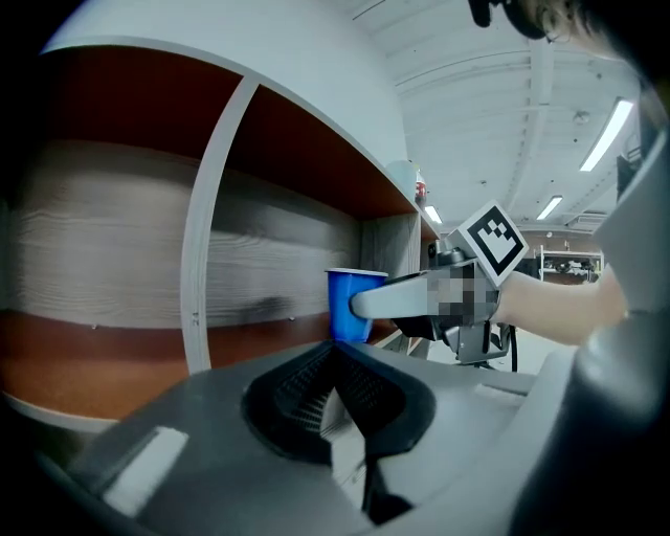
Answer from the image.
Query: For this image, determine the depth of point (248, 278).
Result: The camera is 193 mm from point (248, 278).
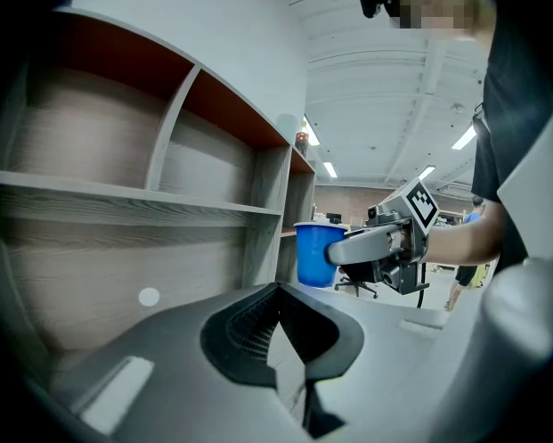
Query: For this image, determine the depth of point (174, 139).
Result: The camera is 220 mm from point (174, 139).
